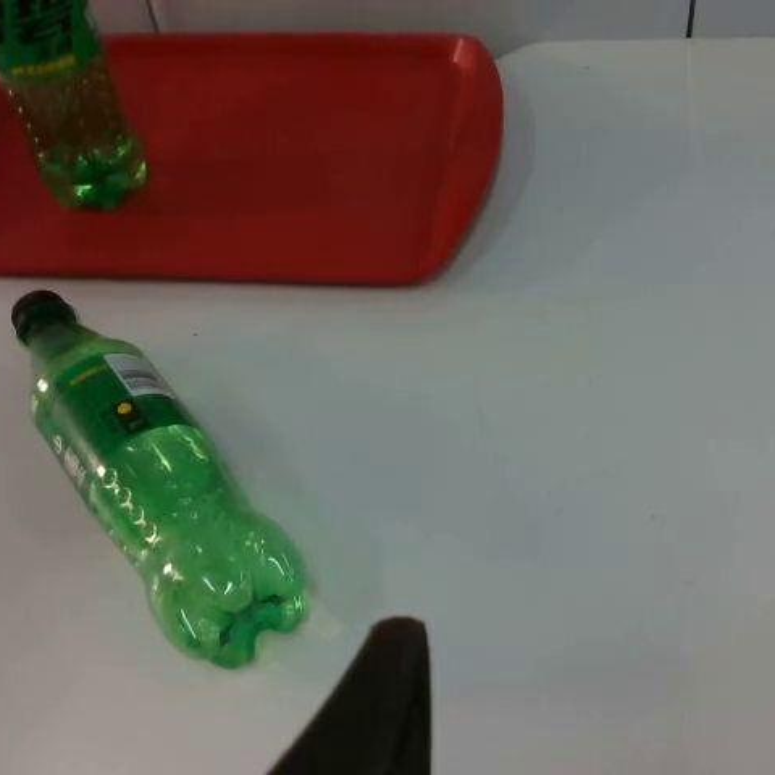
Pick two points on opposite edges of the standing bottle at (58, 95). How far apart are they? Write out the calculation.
True span ≈ 5.8 cm
Endpoints: (16, 114), (109, 73)
Apparent span = √((109 - 16)² + (114 - 73)²) = 102 px
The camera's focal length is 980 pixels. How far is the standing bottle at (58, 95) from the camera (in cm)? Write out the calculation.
Distance = focal length · true span / apparent span = 980 · 5.8 / 102 = 55.7 cm
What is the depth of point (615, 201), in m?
0.611
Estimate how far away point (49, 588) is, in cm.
45.6
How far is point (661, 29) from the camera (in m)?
0.717
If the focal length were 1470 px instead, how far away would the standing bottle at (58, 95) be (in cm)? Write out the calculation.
Distance = focal length · true span / apparent span = 1470 · 5.8 / 102 = 83.6 cm
